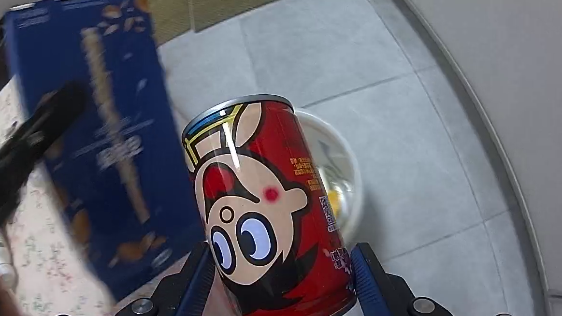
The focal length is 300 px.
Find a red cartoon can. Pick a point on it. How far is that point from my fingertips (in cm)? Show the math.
Where the fingertips would meet: pixel (286, 254), depth: about 12.9 cm
Red cartoon can: pixel (282, 261), depth: about 9.3 cm
Ahead = object depth - fingertip depth = 9.3 - 12.9 = -3.6 cm
Right of the fingertips: about -0.1 cm
Down from the fingertips: about -0.8 cm
Distance = sqrt(ahead^2 + right^2 + down^2) = sqrt((-3.6)^2 + (-0.1)^2 + (-0.8)^2) = 3.7 cm
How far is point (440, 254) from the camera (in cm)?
40.1
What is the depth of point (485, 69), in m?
0.315
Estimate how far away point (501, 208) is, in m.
0.393
